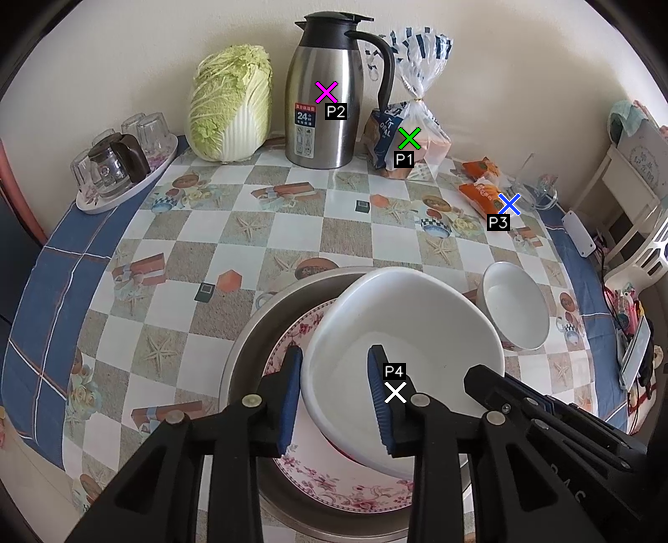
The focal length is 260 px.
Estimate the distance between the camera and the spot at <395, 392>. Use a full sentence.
The depth of the spot at <395, 392> is 87 mm.
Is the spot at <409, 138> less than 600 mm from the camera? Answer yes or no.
Yes.
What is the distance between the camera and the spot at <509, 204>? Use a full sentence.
The spot at <509, 204> has a depth from the camera of 372 mm.
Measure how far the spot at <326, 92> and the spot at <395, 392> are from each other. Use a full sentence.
The actual distance between the spot at <326, 92> and the spot at <395, 392> is close to 385 mm.
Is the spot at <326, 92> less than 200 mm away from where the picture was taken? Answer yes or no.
No.
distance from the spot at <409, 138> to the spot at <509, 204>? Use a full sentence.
Measured point to point, the spot at <409, 138> and the spot at <509, 204> are 228 mm apart.
